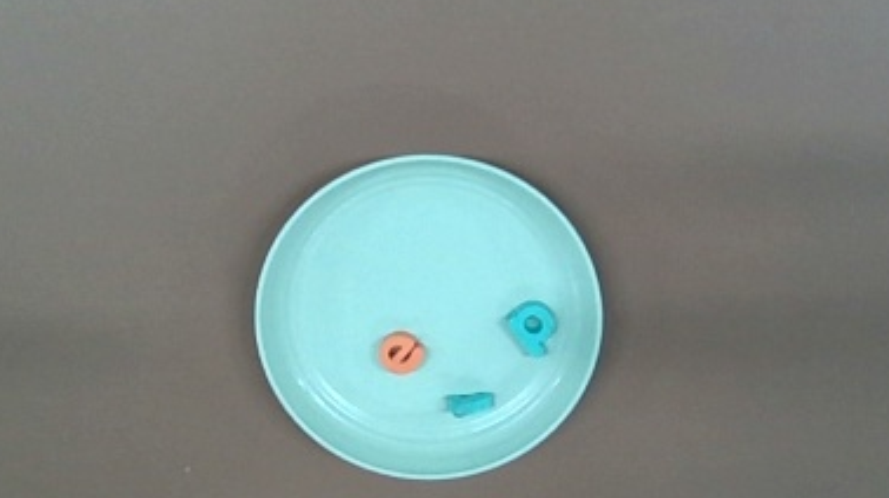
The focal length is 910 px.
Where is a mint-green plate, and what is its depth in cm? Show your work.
Pixel: (426, 247)
Endpoints: (257, 317), (600, 317)
Apparent size = 600 - 257 = 343 px
Actual size ≈ 19.7 cm
Distance from the camera = focal length · actual size / apparent size = 910 · 19.7 / 343 = 52.3 cm
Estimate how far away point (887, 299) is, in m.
0.54
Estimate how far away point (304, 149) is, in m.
0.52
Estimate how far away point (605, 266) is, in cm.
53.7
